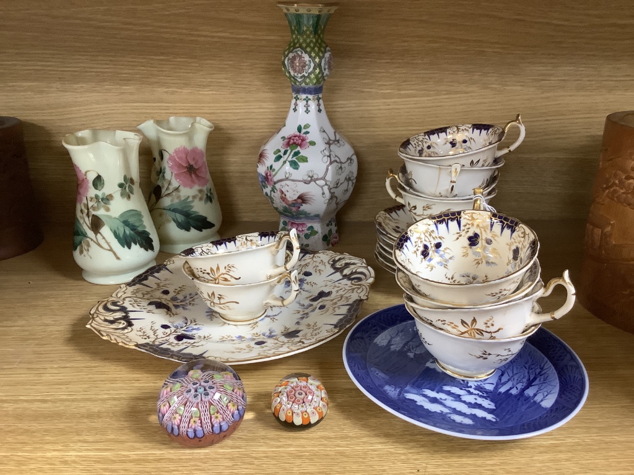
what length is the vase with green lattice neck at pixel (307, 138)
Give it in millimeters.
236 mm.

Compare the real-world size of the oval porcelain platter and the teacup at pixel (496, 313). Which is larger?
The oval porcelain platter.

Estimate the real-world distance between the vase with green lattice neck at pixel (307, 138) and the blue and white plate at pixel (463, 401). Give it in millimeters.
319 mm.

What depth does the camera see the vase with green lattice neck at pixel (307, 138) at? Give it in millimeters.
872 mm.

